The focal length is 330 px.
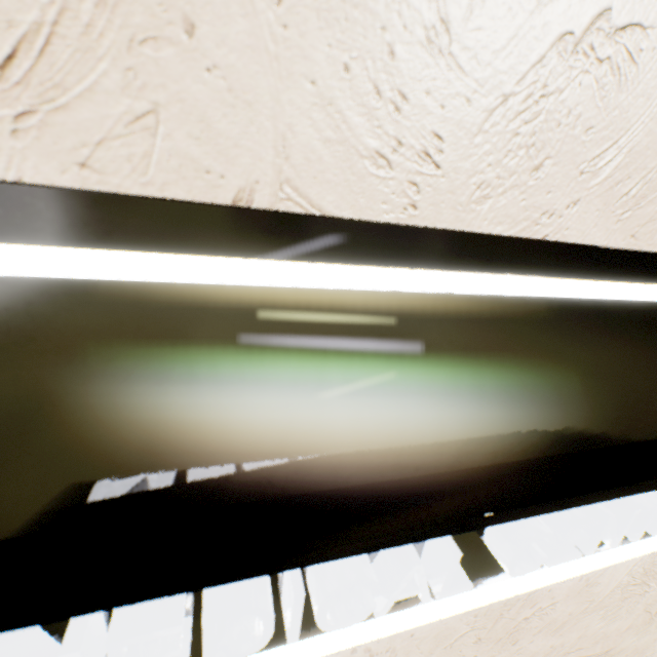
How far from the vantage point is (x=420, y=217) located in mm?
392

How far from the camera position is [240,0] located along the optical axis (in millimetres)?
274

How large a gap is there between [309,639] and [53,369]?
61 centimetres

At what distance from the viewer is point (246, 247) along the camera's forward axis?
0.30 meters

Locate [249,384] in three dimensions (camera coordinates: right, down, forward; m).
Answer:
(-0.08, 0.06, 0.35)

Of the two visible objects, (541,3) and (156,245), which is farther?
(541,3)

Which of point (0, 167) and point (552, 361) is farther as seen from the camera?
point (552, 361)

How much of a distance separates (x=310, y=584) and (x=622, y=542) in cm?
83

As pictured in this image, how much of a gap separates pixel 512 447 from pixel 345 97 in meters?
0.54

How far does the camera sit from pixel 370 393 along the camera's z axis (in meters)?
0.40

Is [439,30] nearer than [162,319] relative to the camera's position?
No

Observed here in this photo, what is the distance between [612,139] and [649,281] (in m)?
0.21

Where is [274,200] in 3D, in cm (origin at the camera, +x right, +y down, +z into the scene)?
(-6, -13, 34)

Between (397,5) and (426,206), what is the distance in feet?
0.61

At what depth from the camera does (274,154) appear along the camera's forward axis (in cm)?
32

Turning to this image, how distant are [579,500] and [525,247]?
0.40m

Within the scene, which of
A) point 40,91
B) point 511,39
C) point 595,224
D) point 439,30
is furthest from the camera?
point 595,224

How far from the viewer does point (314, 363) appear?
1.20 ft

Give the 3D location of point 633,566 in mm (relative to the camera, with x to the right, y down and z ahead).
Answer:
(971, 755, 1044)

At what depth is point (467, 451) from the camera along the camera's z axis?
1.64ft

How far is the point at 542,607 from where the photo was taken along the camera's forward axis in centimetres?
96

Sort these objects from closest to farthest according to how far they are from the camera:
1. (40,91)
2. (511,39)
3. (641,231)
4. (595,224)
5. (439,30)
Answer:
(40,91) → (439,30) → (511,39) → (595,224) → (641,231)

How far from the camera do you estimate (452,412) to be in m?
0.46
